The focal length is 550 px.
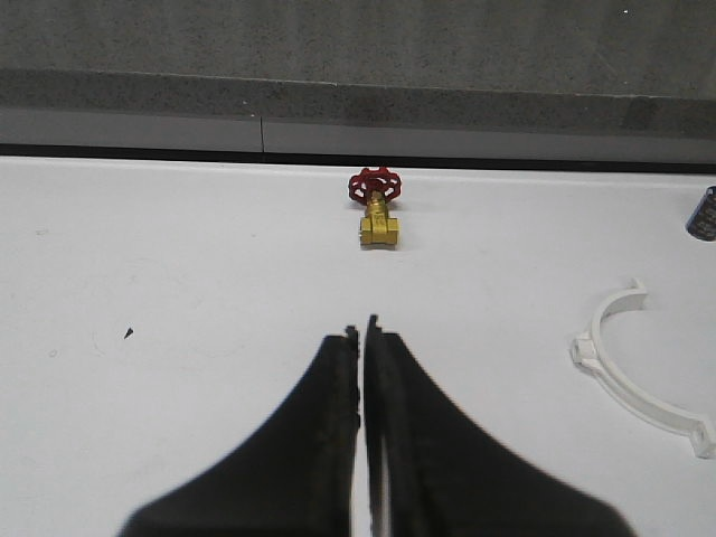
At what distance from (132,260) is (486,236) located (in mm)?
322

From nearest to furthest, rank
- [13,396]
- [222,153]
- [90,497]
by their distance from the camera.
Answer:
[90,497], [13,396], [222,153]

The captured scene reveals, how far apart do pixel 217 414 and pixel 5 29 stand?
1.401 ft

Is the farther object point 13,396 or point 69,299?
point 69,299

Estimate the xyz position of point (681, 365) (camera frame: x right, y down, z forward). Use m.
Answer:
(0.249, 0.094, 0.426)

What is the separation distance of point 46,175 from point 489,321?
45.4cm

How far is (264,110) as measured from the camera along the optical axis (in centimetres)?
55.8

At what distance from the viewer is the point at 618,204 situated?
1.896ft

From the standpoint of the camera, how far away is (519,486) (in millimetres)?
65

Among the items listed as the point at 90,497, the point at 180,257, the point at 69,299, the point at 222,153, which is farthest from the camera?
the point at 222,153

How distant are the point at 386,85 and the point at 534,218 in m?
0.198

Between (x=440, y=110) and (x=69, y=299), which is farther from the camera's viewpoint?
(x=440, y=110)

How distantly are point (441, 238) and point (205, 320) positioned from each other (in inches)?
8.97

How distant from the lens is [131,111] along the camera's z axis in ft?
1.817

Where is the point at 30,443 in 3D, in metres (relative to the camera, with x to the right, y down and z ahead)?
(-0.206, 0.126, 0.348)

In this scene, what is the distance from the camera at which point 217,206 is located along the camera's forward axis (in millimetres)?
537

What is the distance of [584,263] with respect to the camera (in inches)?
19.96

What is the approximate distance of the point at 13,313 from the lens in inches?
16.68

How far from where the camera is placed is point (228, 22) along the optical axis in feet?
1.743

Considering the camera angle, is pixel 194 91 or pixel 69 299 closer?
pixel 69 299

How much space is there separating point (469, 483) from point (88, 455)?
349 mm

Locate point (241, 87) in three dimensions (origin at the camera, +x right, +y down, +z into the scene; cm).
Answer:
(-11.5, -15.2, 53.7)

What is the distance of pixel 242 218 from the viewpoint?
52.5 cm
